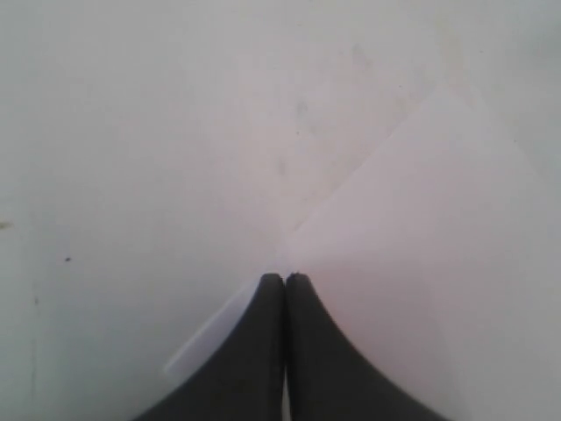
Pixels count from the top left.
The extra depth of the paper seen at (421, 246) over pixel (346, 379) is 107 millimetres.
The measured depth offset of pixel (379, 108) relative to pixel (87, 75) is 68 millimetres.
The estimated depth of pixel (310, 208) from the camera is 154 millimetres.
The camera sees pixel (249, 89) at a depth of 161 millimetres.
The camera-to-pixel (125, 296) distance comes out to 112 millimetres.
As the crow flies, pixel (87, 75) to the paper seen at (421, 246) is 137 millimetres.
